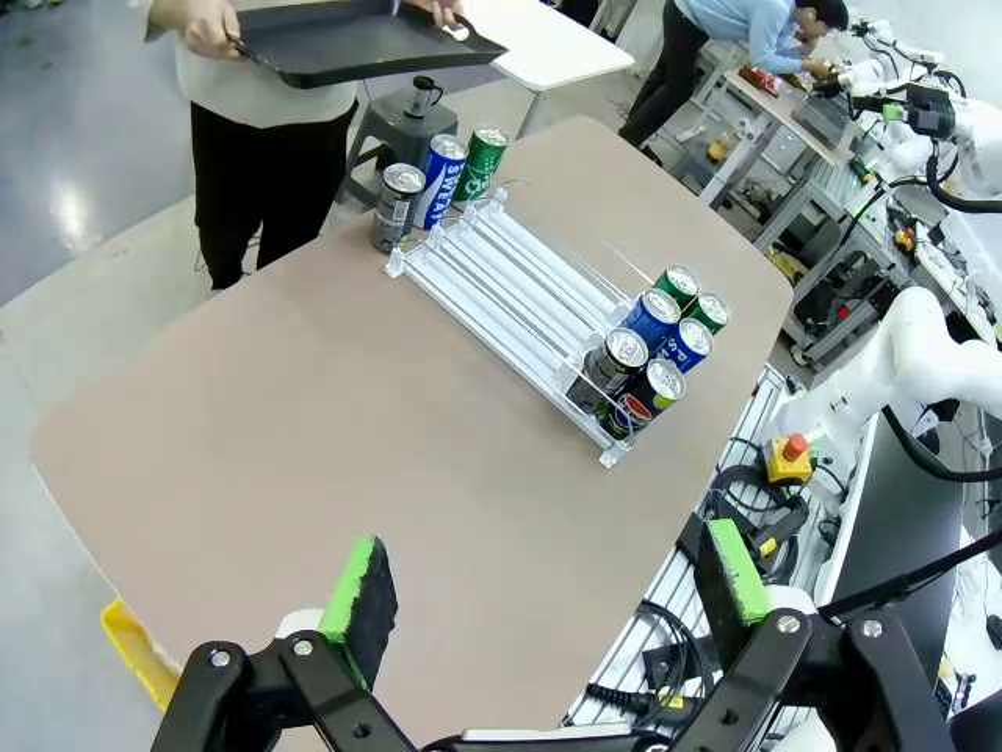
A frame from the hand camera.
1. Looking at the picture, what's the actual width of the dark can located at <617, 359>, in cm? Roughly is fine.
~5 cm
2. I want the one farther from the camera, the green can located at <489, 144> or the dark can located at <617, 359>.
the green can
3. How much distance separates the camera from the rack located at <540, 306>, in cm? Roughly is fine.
~77 cm
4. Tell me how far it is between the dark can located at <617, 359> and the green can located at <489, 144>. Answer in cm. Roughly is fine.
~35 cm
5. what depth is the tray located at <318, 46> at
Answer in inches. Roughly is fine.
~25 in
